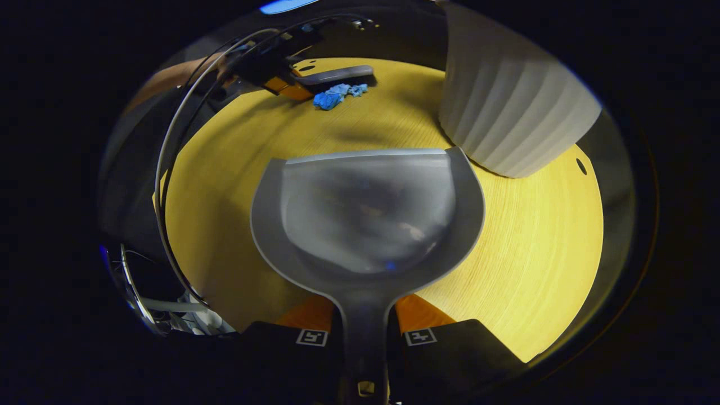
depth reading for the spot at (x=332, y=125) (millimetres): 236
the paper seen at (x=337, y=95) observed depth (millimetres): 243
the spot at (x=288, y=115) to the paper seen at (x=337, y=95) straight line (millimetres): 94
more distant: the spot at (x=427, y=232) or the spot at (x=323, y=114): spot at (x=323, y=114)
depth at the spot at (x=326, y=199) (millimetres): 174
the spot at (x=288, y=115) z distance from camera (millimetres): 261
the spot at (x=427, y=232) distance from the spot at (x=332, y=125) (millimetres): 207
